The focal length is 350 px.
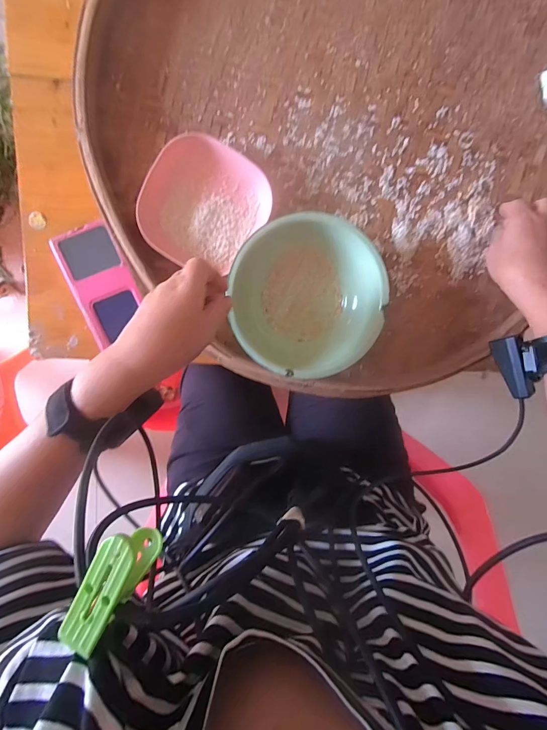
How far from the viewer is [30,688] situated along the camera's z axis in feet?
0.527

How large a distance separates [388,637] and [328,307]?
35.2cm

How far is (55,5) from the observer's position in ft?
1.322

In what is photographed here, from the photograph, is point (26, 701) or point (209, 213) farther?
point (209, 213)

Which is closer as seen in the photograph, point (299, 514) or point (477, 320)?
point (299, 514)

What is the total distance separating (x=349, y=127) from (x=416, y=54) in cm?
12.0

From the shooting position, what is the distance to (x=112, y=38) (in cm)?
40.2

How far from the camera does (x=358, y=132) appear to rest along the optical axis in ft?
1.447

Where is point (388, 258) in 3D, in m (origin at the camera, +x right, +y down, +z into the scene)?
(0.156, -0.144, 0.469)

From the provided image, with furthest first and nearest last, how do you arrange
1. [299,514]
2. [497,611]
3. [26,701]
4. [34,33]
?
[497,611], [34,33], [299,514], [26,701]

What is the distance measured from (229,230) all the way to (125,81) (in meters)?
0.205

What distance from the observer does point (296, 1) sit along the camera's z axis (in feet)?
1.364

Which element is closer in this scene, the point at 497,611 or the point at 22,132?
the point at 22,132

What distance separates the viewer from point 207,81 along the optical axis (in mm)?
423

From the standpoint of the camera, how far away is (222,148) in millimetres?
413

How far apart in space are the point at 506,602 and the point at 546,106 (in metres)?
0.692

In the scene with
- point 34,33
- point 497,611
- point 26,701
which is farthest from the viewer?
point 497,611

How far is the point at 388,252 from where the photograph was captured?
1.535 feet

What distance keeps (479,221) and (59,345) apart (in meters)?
0.586

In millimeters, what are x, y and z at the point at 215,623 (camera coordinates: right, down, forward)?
(-34, 152, 205)

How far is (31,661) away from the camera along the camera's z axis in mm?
164

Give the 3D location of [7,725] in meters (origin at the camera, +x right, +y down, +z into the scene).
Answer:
(-0.119, 0.161, 0.156)

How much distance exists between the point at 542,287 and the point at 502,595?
0.466 metres
